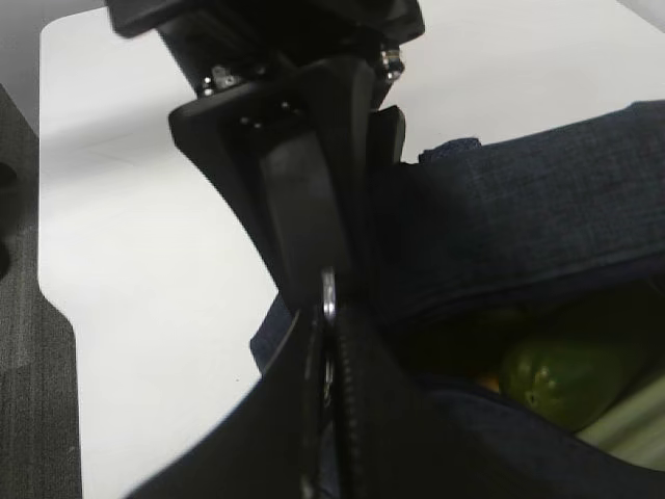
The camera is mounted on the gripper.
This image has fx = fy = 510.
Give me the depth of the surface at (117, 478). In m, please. 0.298 m.
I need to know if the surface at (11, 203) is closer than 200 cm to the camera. Yes.
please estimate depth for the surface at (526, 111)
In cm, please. 46.4 cm.
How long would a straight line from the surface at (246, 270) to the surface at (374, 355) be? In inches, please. 11.7 in or so.
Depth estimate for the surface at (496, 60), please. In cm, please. It's 51.4 cm away.
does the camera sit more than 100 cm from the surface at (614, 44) No.
